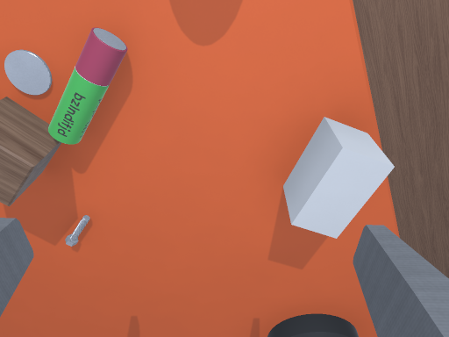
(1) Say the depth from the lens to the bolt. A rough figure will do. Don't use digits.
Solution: Twenty-three centimetres.
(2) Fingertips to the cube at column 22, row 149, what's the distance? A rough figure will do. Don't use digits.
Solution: Thirteen centimetres.
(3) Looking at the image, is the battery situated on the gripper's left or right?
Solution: Left.
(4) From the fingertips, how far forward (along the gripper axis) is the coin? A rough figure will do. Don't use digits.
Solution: Eleven centimetres.
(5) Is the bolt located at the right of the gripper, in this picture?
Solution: No.
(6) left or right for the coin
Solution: Left.
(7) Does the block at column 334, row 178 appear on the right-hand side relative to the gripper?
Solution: Yes.
